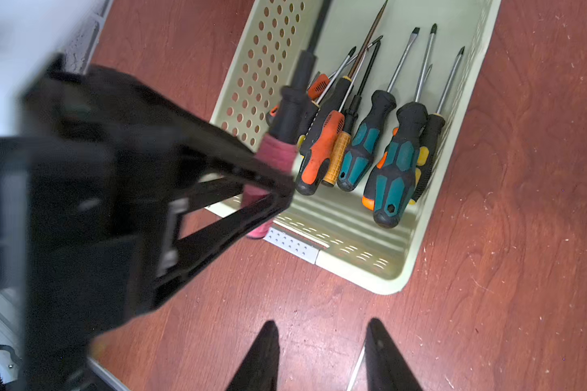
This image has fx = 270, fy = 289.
[INFO] forward gap from fingertips along the gripper's pointing direction to the long-shafted screwdriver seen at (428,140): 0.183 meters
[INFO] sideways move to the long-shafted screwdriver seen at (428,140): 0.092 meters to the right
